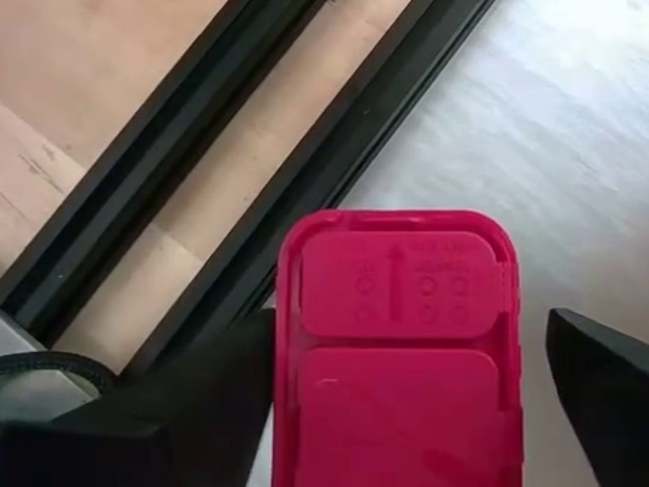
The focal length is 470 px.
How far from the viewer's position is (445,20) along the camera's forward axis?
0.531 feet

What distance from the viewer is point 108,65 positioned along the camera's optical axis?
0.192m

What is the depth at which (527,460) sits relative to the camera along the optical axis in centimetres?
15.4

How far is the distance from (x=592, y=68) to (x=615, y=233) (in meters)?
0.064

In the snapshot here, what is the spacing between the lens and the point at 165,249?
0.178 meters

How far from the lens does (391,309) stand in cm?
9.2

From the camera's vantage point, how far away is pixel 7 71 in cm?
19.7

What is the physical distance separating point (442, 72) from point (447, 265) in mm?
113

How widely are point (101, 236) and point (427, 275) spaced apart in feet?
0.408

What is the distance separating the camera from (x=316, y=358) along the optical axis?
9.2 cm

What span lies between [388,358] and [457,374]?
0.045 ft

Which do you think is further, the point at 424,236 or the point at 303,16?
the point at 303,16

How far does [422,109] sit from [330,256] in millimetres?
104

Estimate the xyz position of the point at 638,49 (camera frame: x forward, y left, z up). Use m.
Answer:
(0.166, -0.120, 0.075)

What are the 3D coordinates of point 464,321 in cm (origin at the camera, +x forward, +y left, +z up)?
(8.9, -2.8, -1.5)

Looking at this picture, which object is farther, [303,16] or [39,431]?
[303,16]

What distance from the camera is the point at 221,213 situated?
0.178m

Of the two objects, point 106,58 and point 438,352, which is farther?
point 106,58

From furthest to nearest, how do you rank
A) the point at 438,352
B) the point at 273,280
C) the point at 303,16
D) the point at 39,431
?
the point at 303,16
the point at 273,280
the point at 438,352
the point at 39,431

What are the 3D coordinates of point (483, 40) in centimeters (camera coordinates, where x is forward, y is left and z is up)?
(17.6, -6.2, 7.9)

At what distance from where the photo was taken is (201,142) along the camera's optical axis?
17.9 cm

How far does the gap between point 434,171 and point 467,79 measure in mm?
39

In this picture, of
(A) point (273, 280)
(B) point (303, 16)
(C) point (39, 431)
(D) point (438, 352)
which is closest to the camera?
(C) point (39, 431)
